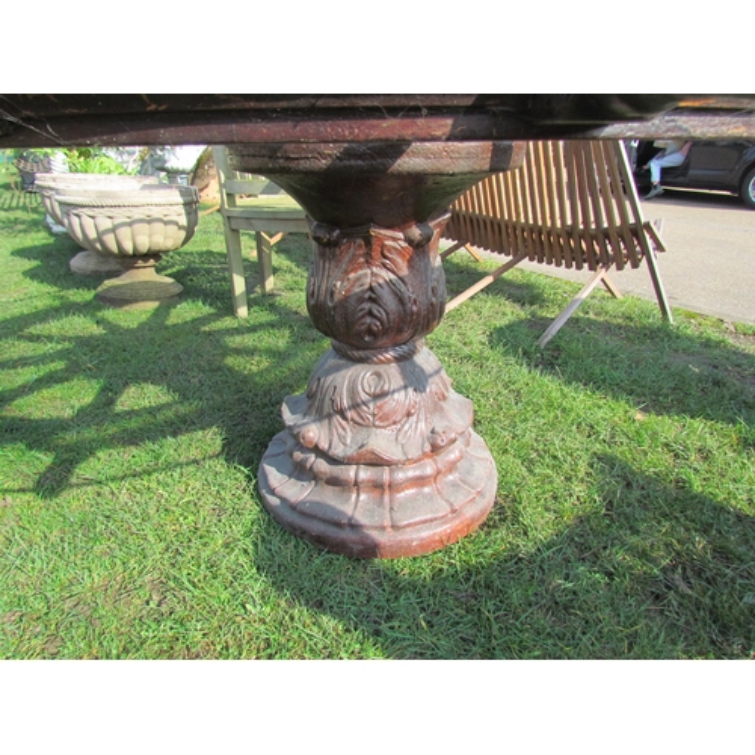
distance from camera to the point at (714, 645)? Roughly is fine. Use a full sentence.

By my estimate, the point at (714, 645) is 1.2 metres from the camera.

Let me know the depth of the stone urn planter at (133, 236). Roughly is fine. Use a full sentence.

The camera is separated from the stone urn planter at (133, 236) by 2.6 metres.

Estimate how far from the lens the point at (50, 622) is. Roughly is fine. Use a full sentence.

The point at (50, 622) lies at roughly 1.2 metres from the camera.

